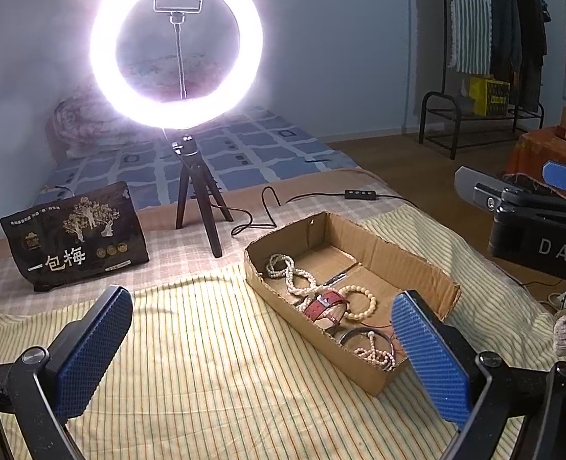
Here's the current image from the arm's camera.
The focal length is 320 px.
[request] Depth of point (x=257, y=164) from the viewer?
A. 25.6 inches
B. 18.3 inches
C. 50.2 inches
D. 35.8 inches
[reply] D
[request] Depth-wise, which is further back, point (x=484, y=25) or point (x=345, y=390)?
A. point (x=345, y=390)
B. point (x=484, y=25)
[reply] B
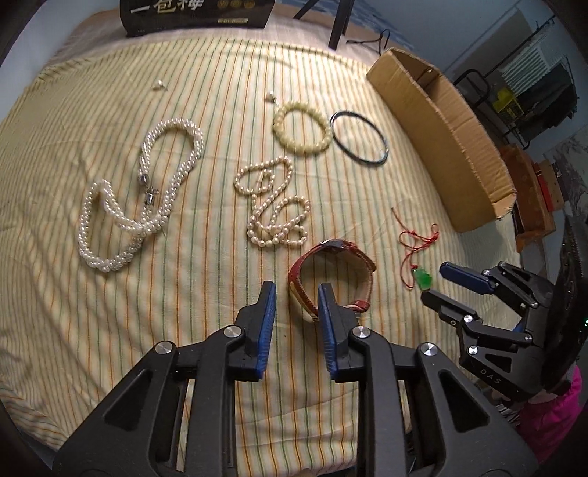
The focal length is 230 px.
[request] Depth of point (x=298, y=341) from the viewer?
A. 10.1 inches
B. 3.1 inches
C. 18.2 inches
D. 5.6 inches
[reply] D
[request] Depth-wise, which is further back, point (x=176, y=188) or point (x=412, y=108)?
A. point (x=412, y=108)
B. point (x=176, y=188)
[reply] A
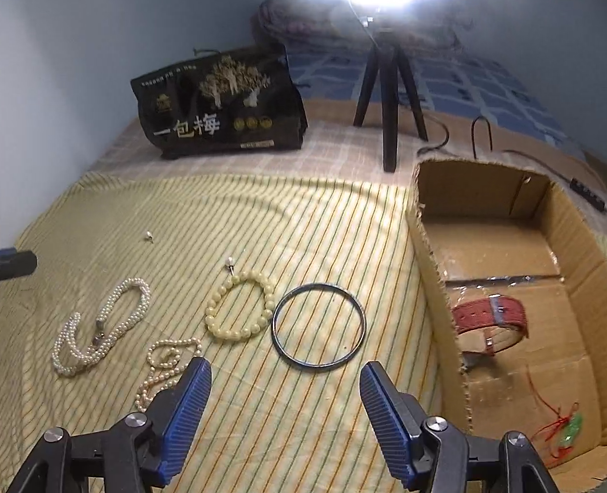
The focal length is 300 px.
[request] Depth of point (x=379, y=492) from the viewer?
A. 1.3 inches
B. 2.6 inches
C. 0.7 inches
D. 5.1 inches
[reply] D
[request] Depth-wise, which is further back, point (x=307, y=127) or point (x=241, y=99)?
A. point (x=307, y=127)
B. point (x=241, y=99)
[reply] A
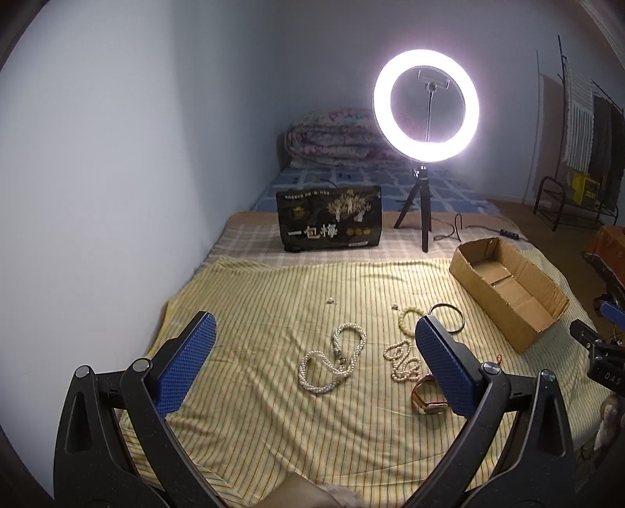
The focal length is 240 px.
[request] Depth of point (x=198, y=163) from the viewer?
A. 4.5 inches
B. 20.6 inches
C. 9.6 inches
[reply] B
[request] Depth-wise, which is further back, point (x=266, y=77) or point (x=202, y=180)?
A. point (x=202, y=180)
B. point (x=266, y=77)
[reply] B
